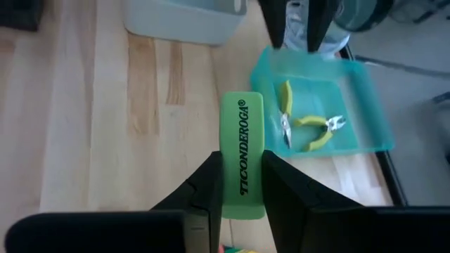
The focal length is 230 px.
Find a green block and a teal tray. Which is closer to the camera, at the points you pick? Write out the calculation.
Green block: at (242, 165), depth ≈ 10.2 cm
Teal tray: at (365, 105), depth ≈ 47.1 cm
Depths: 10.2 < 47.1
Closer to the camera: green block
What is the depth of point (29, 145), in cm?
26.5
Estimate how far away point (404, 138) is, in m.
1.990
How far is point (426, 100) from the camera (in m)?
2.360
